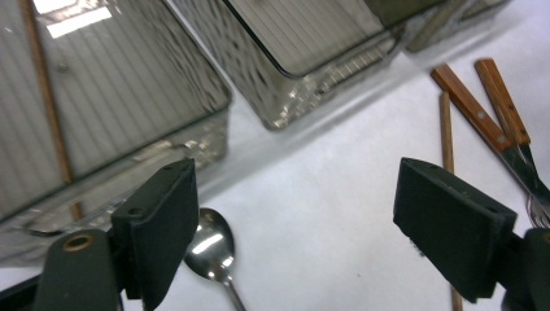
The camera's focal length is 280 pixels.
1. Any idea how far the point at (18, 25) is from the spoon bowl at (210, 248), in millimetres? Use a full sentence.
The segment joining the point at (18, 25) and the spoon bowl at (210, 248) has a length of 242 millimetres.
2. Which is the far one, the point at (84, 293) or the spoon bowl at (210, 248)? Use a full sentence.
Out of the point at (84, 293) and the spoon bowl at (210, 248), the one further from the camera is the spoon bowl at (210, 248).
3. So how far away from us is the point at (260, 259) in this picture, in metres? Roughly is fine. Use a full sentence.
The range from the camera to the point at (260, 259) is 0.20 metres.
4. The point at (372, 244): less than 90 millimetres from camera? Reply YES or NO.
NO
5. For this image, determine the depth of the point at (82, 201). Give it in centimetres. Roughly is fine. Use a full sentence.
Seen from the camera, the point at (82, 201) lies at a depth of 14 centimetres.
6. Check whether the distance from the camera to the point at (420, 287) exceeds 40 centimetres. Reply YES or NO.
NO
